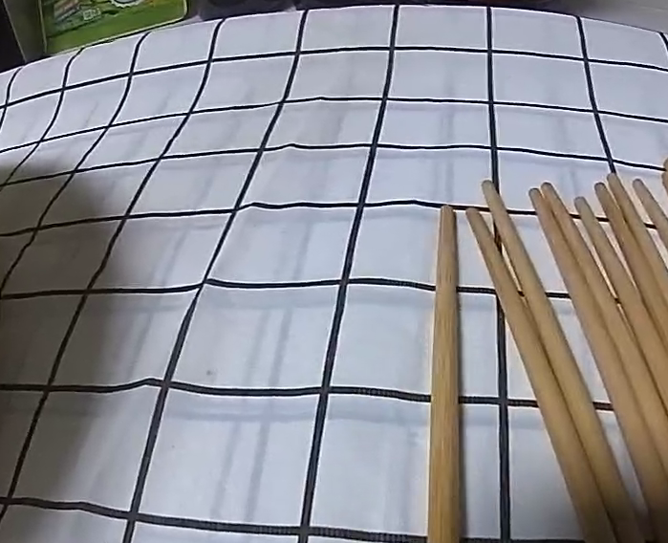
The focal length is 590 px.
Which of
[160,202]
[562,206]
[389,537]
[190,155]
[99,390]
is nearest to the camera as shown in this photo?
[389,537]

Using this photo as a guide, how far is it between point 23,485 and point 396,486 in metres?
0.11

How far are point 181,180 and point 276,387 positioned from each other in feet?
0.39

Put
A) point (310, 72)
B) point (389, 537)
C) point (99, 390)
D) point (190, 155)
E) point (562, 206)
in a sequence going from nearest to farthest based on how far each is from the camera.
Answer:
point (389, 537) → point (99, 390) → point (562, 206) → point (190, 155) → point (310, 72)

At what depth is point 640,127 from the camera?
0.23 m

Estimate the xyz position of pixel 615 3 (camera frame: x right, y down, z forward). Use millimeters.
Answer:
(189, -210, 364)

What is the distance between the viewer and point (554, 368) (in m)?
0.15

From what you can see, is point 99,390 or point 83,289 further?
point 83,289

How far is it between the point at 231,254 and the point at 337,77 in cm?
12.2

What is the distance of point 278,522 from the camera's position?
0.427 feet

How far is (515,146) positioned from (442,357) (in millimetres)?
112

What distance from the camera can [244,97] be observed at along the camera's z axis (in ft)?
0.92

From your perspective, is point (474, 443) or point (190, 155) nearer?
point (474, 443)

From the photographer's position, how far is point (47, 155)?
0.926 ft

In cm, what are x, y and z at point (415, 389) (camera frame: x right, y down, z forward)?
(2.1, 3.1, 15.2)

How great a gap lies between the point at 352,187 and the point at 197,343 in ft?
0.27

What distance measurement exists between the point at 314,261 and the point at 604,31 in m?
0.21

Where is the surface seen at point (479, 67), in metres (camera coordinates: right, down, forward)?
(0.065, -0.102, 0.269)

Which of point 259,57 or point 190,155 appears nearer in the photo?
point 190,155

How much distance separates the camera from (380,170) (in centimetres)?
22.3

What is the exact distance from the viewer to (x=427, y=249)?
18.9cm

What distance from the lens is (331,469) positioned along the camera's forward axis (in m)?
0.14

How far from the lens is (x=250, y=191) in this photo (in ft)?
0.74
